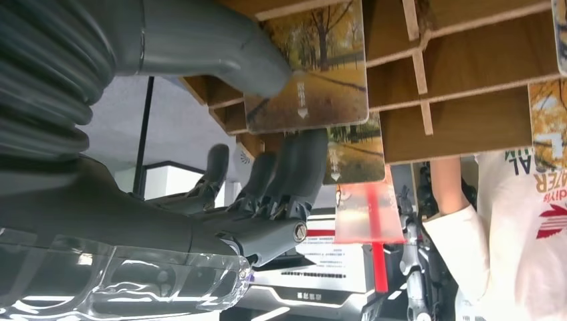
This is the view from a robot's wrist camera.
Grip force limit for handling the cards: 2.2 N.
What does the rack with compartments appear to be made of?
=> It appears to be made of wood.
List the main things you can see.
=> robot hand, picture cards, wooden rack, person in white shirt
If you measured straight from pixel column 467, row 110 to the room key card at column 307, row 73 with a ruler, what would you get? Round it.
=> 3 inches.
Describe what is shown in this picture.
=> A dark robotic hand holds a card with an autumn tree scene beside a wooden rack with compartments, while a person in a white printed shirt is at the right.
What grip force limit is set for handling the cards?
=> 2.2 N
